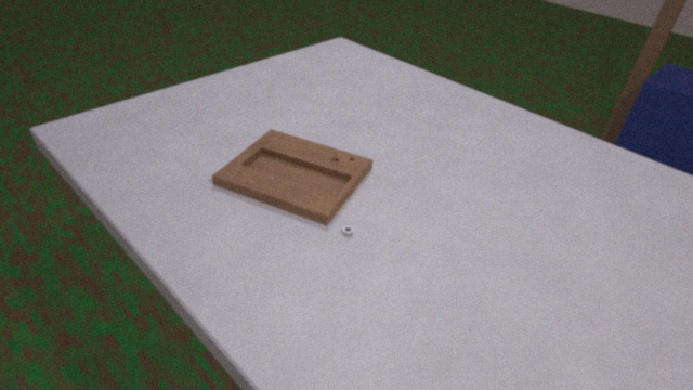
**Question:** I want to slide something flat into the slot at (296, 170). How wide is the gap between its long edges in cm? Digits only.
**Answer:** 4

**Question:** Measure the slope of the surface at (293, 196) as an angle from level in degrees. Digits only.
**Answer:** 0

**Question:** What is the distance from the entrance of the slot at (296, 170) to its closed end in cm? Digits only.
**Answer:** 1

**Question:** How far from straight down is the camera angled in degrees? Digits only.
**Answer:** 52

